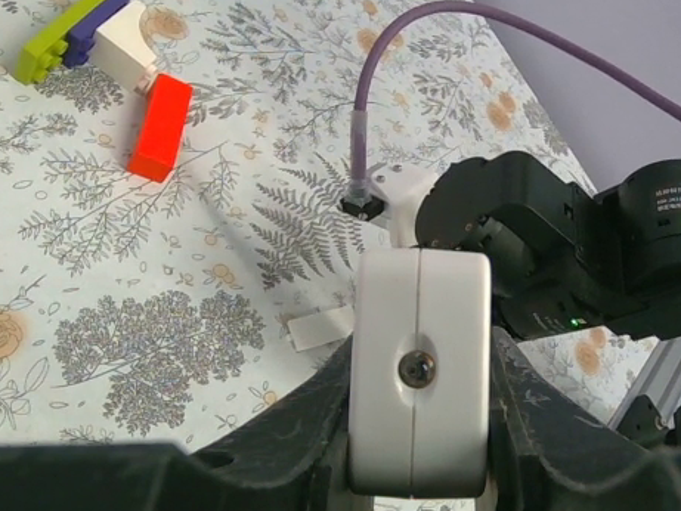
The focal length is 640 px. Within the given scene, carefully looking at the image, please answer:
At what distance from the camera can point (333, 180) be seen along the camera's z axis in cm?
56.1

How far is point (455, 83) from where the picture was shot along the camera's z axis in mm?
730

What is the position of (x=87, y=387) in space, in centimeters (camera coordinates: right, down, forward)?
(-14.2, 7.6, 39.1)

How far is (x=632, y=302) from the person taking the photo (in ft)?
0.966

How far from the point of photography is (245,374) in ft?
1.455

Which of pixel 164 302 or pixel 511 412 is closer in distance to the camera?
pixel 511 412

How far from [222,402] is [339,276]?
143mm

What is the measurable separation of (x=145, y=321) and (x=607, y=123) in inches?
25.19

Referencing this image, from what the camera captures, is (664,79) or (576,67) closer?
(664,79)

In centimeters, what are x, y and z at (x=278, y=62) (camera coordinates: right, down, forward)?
(-5.3, -17.3, 58.6)

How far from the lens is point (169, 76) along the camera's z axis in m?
0.515

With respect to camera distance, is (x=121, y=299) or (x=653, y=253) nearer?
(x=653, y=253)

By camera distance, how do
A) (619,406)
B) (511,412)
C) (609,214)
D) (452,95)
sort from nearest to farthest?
(511,412) → (609,214) → (619,406) → (452,95)

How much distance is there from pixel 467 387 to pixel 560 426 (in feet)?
0.047

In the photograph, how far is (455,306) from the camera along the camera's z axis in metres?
0.095

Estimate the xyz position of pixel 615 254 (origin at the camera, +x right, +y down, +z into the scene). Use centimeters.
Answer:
(14.3, 0.0, 31.2)

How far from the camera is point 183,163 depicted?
48.9cm

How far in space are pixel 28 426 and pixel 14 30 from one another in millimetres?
265

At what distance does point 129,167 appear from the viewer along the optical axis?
45.9cm

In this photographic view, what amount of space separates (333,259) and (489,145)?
0.292 meters

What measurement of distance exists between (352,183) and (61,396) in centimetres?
20.7

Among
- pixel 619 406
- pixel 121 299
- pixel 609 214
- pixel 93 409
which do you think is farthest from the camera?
pixel 619 406

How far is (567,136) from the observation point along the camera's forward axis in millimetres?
838
